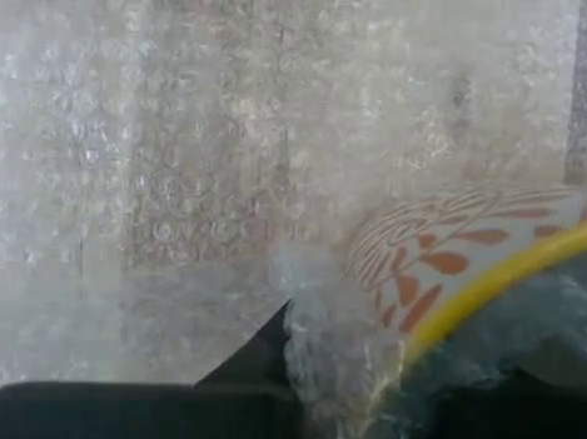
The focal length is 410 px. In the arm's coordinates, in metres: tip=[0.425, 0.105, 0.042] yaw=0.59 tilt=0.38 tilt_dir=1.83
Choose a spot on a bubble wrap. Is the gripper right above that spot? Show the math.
Bubble wrap: at (144, 135)
Where the gripper would land: (313, 275)
Error right in the image ≈ -0.062 m
Error up in the image ≈ 0.051 m
Image right, in the arm's axes = (cos(yaw), sin(yaw)) = (cos(0.59), sin(0.59)) = (0.831, 0.556)
Image up, in the arm's axes = (-sin(yaw), cos(yaw)) = (-0.556, 0.831)
Move = error right · image right + error up · image up = -0.062 · (0.831, 0.556) + 0.051 · (-0.556, 0.831) = (-0.080, 0.008) m
New position = tip + move = (0.425, 0.105) + (-0.080, 0.008) = (0.345, 0.113) m
Length of the move = √((-0.080)² + 0.008²) = 0.080 m
Lined up (within 0.02 m)? 0.080 ≥ 0.02, so no
